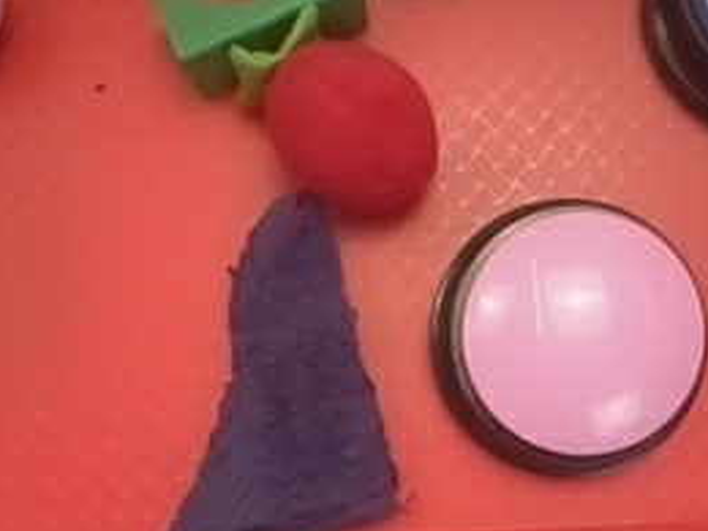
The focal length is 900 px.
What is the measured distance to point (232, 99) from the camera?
31.2 cm

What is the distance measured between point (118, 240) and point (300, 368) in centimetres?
7.7

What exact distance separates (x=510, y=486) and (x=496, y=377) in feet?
0.14

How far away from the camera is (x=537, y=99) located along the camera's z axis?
307 mm

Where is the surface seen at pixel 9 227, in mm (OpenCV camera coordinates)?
(-115, -13, 310)

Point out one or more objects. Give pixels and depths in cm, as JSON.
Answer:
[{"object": "tray", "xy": [472, 526], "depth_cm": 28.2}]

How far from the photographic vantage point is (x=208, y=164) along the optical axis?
0.31m

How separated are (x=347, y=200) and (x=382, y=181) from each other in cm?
1.3

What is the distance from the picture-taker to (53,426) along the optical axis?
0.30m

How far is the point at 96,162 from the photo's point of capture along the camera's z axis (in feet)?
1.02

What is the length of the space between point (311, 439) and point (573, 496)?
87 mm

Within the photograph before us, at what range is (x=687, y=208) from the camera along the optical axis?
297mm

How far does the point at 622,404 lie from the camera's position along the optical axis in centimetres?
25.9

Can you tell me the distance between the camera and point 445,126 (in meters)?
0.31

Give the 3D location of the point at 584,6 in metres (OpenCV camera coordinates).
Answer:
(0.078, -0.088, 0.312)
